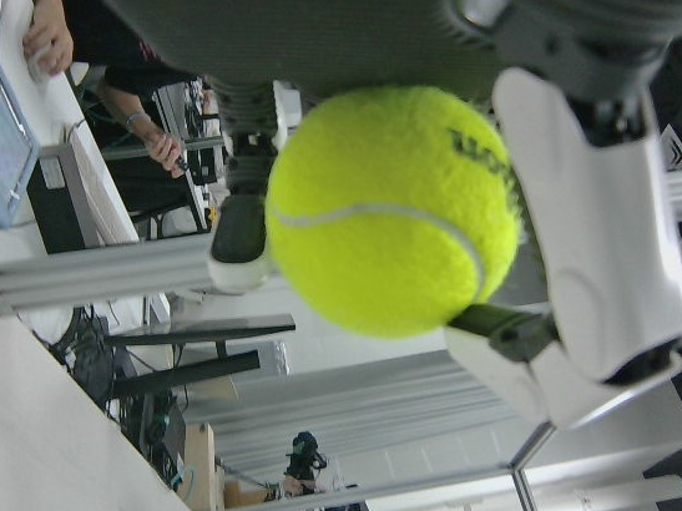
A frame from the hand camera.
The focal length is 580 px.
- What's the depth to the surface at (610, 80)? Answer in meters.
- approximately 0.07 m
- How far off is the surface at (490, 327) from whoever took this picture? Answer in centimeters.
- approximately 12 cm
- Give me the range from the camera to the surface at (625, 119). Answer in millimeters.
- approximately 76 mm
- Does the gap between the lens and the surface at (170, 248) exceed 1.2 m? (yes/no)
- no
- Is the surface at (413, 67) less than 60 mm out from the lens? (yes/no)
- no
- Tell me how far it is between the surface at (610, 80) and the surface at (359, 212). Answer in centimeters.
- approximately 5 cm
